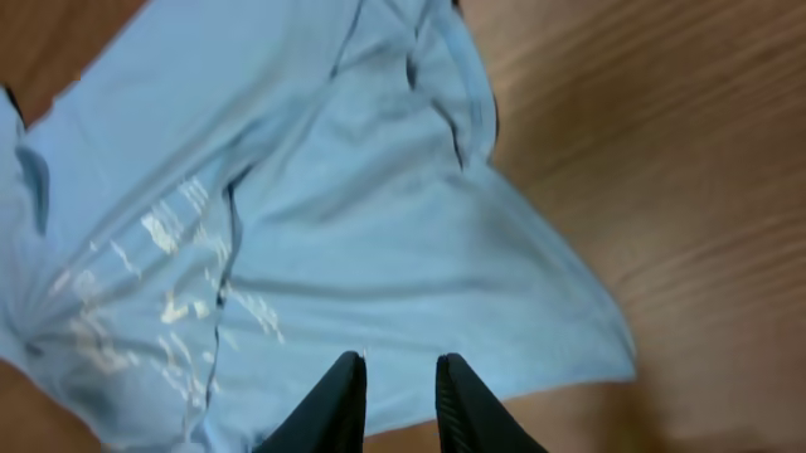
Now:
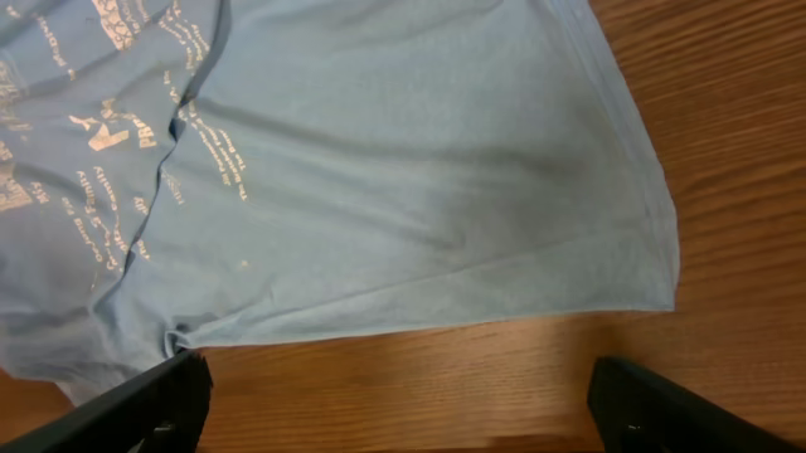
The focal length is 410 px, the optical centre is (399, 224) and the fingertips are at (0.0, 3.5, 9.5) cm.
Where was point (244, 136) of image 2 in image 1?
[272, 297]
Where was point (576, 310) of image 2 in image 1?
[560, 384]
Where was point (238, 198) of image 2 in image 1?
[278, 340]
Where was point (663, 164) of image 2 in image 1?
[591, 268]
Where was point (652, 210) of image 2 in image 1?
[596, 302]
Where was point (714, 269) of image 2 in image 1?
[664, 336]
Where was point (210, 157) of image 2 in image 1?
[251, 316]
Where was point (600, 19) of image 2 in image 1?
[508, 179]
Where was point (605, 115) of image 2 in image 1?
[534, 241]
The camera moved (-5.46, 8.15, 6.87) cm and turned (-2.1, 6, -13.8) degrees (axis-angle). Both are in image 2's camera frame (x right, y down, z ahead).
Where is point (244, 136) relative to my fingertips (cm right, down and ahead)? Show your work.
Same point in image 1: (272, 297)
Lens distortion: small
Without the rotation = (272, 297) rotated by (2.1, -6, 13.8) degrees = (212, 246)
Parallax in y = 246 − 136 = 110 px
Pixels from centre = 246 − 224 = 22 px
Depth = (focal length × move down − pixels from centre × move ahead) ÷ parallax = (410 × 8.15 − 22 × 6.87) ÷ 110 = (3341.5 − 151.14) ÷ 110 = 3190.36 ÷ 110 = 29.0 cm
Right of the camera = (x − centre x) × depth ÷ focal length = (244 − 399) × 29.0 ÷ 410 = -11.0 cm
Down from the camera = (y − centre y) × depth ÷ focal length = (136 − 224) × 29.0 ÷ 410 = -6.2 cm
Offset = (right, down, depth) − fingertips = (-11.0, -6.2, 29.0) − (0.0, 3.5, 9.5) = (-11.0, -9.7, 19.5) cm
Between the fingers? no
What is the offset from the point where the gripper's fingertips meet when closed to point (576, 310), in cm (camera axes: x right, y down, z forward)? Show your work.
Same point in image 1: (560, 384)
Lens distortion: small
Without the rotation = (560, 384) rotated by (2.1, -6, 13.8) degrees = (472, 390)
Parallax in x = 472 − 576 = -104 px
Pixels from centre = 472 − 399 = 73 px
Depth = (focal length × move right − pixels from centre × move ahead) ÷ parallax = (410 × (-5.46) − 73 × 6.87) ÷ (-104) = (-2238.6 − 501.51) ÷ (-104) = -2740.11 ÷ (-104) = 26.3 cm
Right of the camera = (x − centre x) × depth ÷ focal length = (576 − 399) × 26.3 ÷ 410 = 11.4 cm
Down from the camera = (y − centre y) × depth ÷ focal length = (310 − 224) × 26.3 ÷ 410 = 5.5 cm
Offset = (right, down, depth) − fingertips = (11.4, 5.5, 26.3) − (0.0, 3.5, 9.5) = (11.4, 2.0, 16.8) cm
Between the fingers? no
